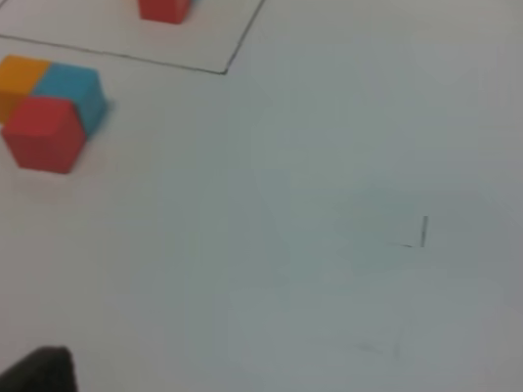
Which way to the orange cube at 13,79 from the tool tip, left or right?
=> That's left.
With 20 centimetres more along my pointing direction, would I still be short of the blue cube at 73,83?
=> yes
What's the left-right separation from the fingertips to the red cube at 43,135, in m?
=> For the red cube at 43,135: 0.177 metres left.
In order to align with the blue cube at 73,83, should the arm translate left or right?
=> The blue cube at 73,83? left.
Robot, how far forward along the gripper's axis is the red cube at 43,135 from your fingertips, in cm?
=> Estimated 34.2 centimetres.
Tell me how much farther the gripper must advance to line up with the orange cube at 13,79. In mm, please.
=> 386 millimetres more.
